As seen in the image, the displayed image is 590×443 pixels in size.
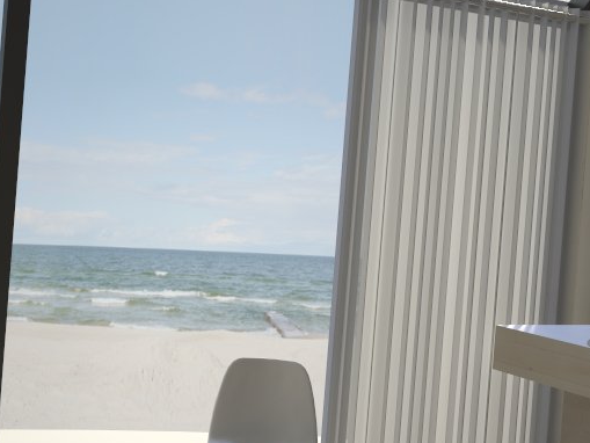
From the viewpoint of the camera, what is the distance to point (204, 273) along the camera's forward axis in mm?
14232

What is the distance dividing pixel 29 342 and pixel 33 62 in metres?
3.73

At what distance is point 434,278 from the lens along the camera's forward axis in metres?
4.06

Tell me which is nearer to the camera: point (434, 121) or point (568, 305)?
point (434, 121)

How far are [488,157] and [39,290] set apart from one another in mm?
10363

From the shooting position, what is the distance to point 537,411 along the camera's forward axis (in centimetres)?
438

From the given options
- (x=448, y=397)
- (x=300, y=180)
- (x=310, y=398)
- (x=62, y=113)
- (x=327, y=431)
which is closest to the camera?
(x=310, y=398)

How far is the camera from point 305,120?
47.3 ft

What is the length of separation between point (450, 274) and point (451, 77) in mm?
786

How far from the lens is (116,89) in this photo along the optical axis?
13753 millimetres

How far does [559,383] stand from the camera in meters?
3.86

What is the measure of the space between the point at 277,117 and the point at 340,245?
10619 millimetres

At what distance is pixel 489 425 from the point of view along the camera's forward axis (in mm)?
4331

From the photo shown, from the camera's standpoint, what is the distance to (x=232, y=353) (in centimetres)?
1439

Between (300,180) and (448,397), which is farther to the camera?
(300,180)

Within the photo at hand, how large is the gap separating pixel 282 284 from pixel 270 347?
893 mm

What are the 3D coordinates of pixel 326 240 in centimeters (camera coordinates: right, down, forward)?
(44, 27, 1456)

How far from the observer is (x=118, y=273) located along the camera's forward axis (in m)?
13.9

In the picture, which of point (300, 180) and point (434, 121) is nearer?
point (434, 121)

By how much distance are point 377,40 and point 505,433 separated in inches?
67.9

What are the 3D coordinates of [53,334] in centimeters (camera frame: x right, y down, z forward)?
(-323, 151, 1370)

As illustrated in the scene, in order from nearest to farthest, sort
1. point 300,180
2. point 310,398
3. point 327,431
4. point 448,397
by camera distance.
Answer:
1. point 310,398
2. point 327,431
3. point 448,397
4. point 300,180

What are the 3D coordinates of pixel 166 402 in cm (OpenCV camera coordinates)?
(-178, 250, 1421)
